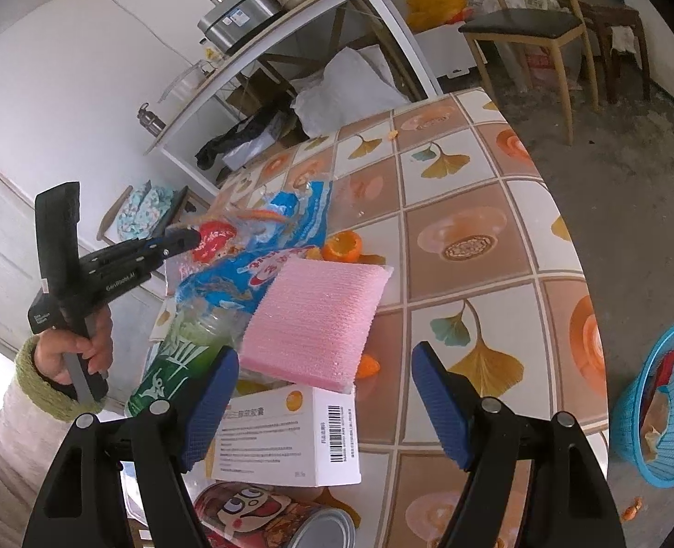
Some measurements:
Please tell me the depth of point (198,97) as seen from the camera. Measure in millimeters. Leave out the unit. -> 829
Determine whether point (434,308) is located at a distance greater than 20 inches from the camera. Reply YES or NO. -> NO
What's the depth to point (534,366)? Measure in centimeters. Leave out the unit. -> 12.8
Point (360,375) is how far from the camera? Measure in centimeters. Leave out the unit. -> 18.2
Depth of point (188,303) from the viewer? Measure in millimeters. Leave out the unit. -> 250
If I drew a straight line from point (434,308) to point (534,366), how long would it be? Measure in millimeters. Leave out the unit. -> 81
